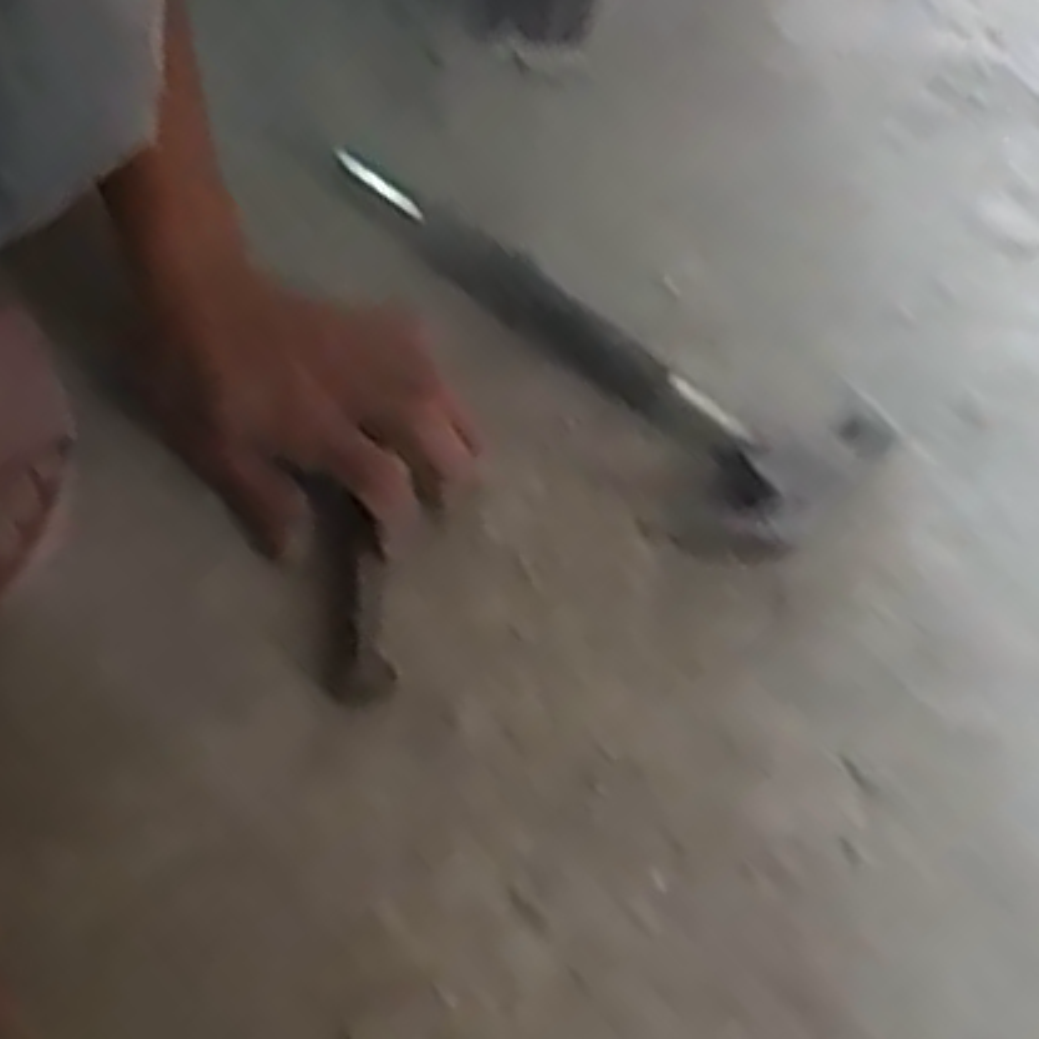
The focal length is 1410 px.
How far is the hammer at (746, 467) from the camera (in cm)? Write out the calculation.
Edges: (337, 167), (899, 439)
Physical span parallel to the image plane: about 28.0 cm
Span in pixels = sqrt((899 - 337)^2 + (439 - 167)^2) = 624 px
Depth = focal length * physical span / span in pixels = 1410 * 28.0 / 624 = 63.3 cm
